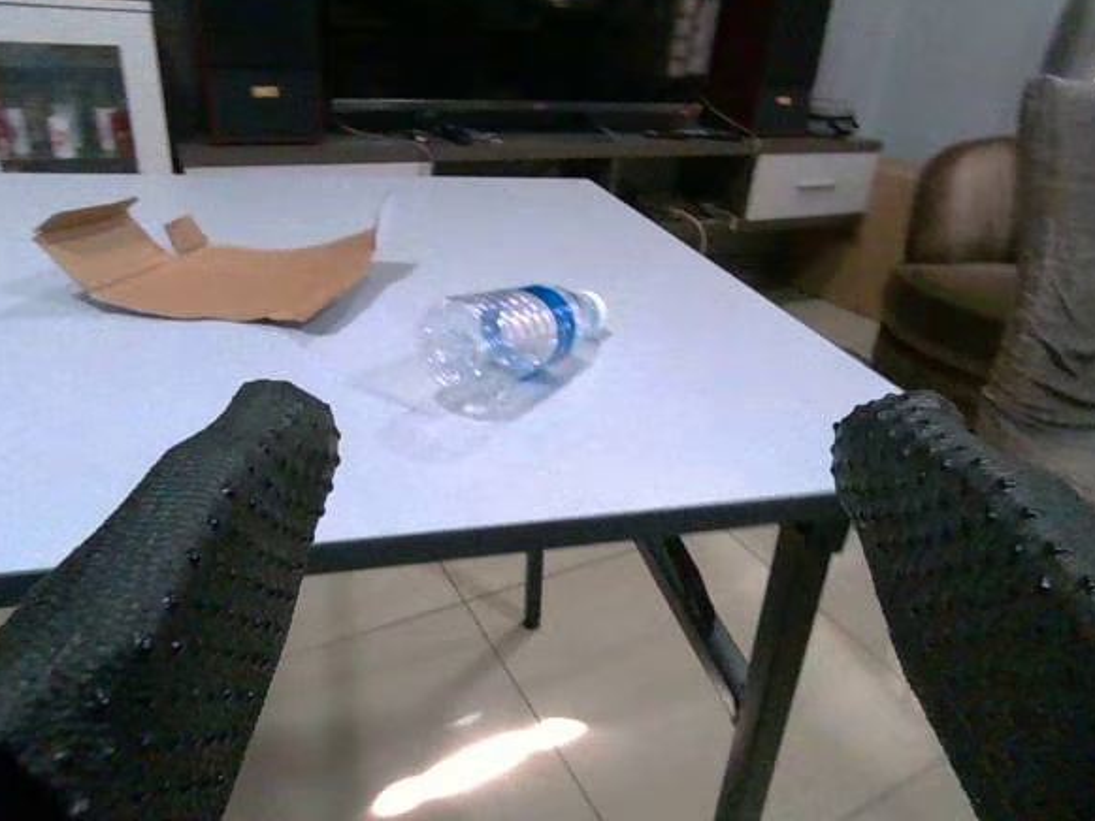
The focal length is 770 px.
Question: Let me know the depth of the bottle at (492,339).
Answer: 43.9 cm

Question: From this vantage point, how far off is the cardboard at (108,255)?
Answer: 52.4 cm

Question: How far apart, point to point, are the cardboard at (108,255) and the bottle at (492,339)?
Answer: 28.9 cm

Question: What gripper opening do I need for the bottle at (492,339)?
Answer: 5.3 cm

